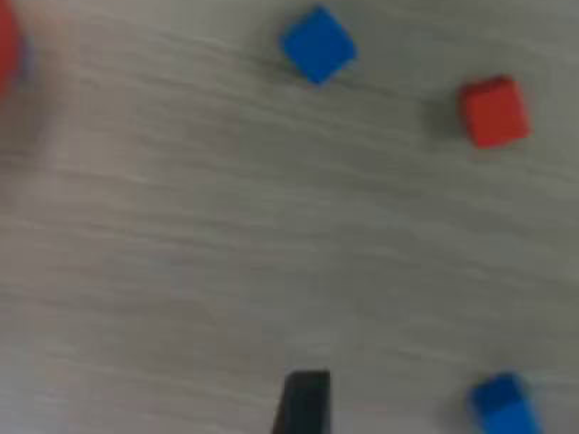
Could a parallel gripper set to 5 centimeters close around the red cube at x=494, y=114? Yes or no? Yes
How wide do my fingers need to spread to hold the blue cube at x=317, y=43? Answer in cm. 2.6
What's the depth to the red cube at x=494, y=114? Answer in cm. 39.5
